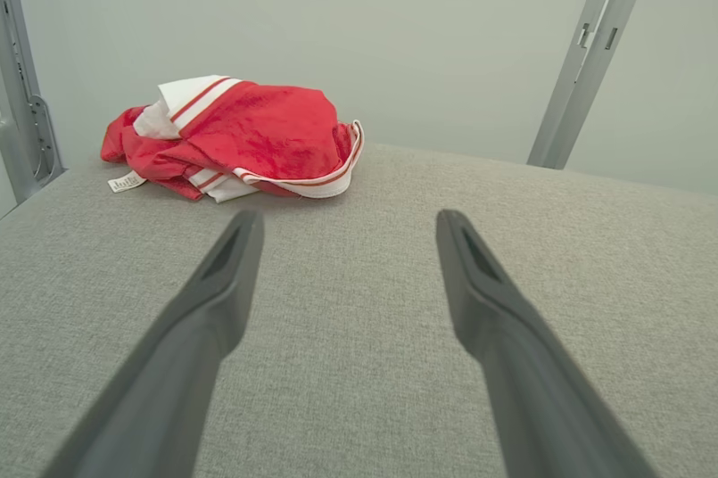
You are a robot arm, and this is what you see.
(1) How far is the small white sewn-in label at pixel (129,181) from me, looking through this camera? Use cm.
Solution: 39.0
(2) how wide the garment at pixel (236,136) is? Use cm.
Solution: 10.1
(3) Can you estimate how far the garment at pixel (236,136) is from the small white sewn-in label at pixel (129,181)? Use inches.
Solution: 4.4
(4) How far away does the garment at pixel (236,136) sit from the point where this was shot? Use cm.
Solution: 36.2
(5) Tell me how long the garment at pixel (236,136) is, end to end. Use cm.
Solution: 24.6
